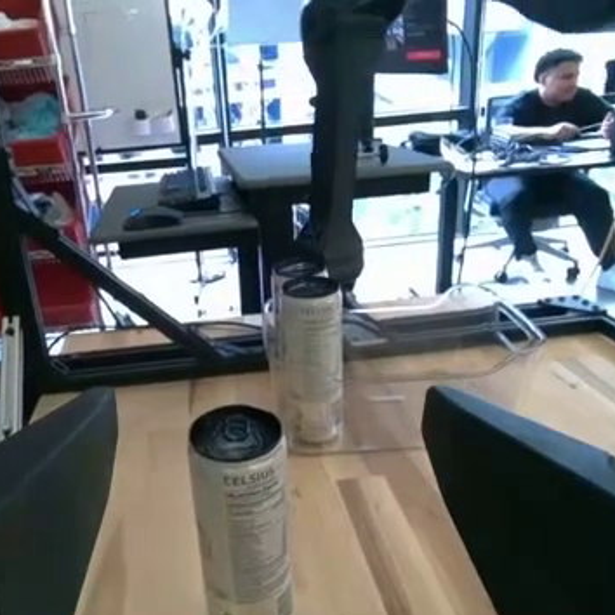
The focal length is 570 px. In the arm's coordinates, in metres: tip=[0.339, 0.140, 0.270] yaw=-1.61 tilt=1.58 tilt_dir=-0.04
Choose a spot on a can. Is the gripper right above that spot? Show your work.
Can: at (238, 443)
Where the gripper would land: below the image
Offset right in the image ~ -0.015 m
Offset up in the image ~ 0.174 m
Image right, in the arm's axes = (cos(yaw), sin(yaw)) = (cos(-1.61), sin(-1.61)) = (-0.039, -0.999)
Image up, in the arm's axes = (-sin(yaw), cos(yaw)) = (0.999, -0.039)
Move = offset right * image right + offset up * image up = -0.015 * (-0.039, -0.999) + 0.174 * (0.999, -0.039) = (0.174, 0.008) m
New position = tip + move = (0.339, 0.140) + (0.174, 0.008) = (0.513, 0.148) m
Length of the move = sqrt(0.174**2 + 0.008**2) = 0.174 m
Lined up (within 0.02 m)? 0.174 >= 0.02, so no
